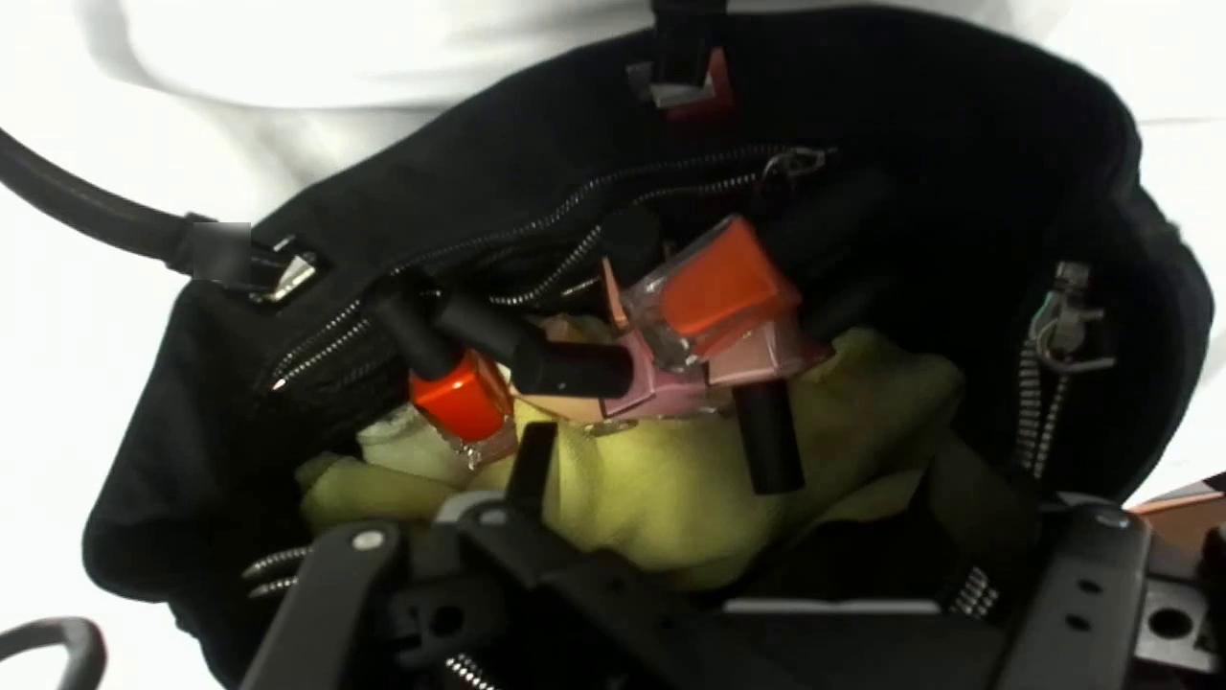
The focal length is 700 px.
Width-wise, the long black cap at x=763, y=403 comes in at 1.7 centimetres.
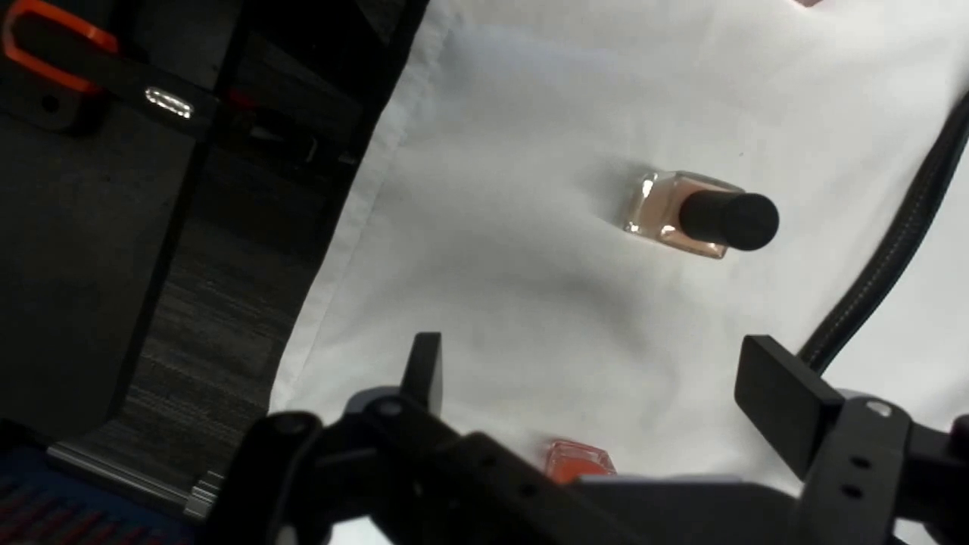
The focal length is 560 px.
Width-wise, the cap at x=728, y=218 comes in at 1.6 centimetres.
